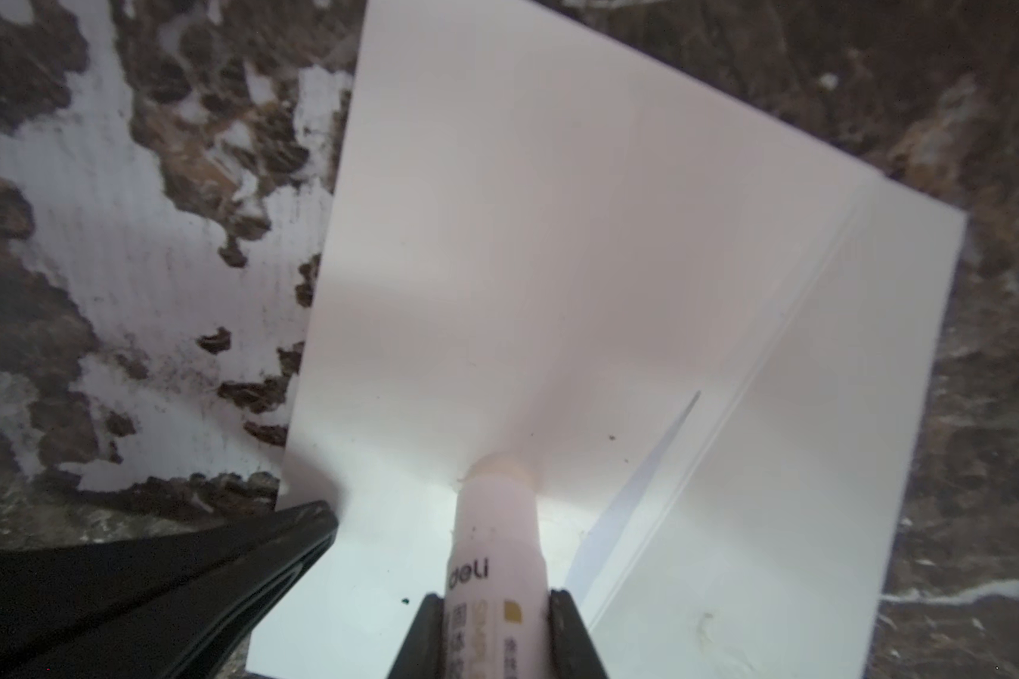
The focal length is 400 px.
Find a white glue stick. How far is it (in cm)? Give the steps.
Position in the image: (496, 598)
Edge pixels: (446, 582), (547, 582)
Size in the image = 547 - 446 = 101 px
True size ≈ 2.2 cm
Depth = focal length · true size / size in the image = 400 · 2.2 / 101 = 8.7 cm
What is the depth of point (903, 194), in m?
0.091
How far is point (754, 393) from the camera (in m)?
0.110
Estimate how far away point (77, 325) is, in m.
0.103
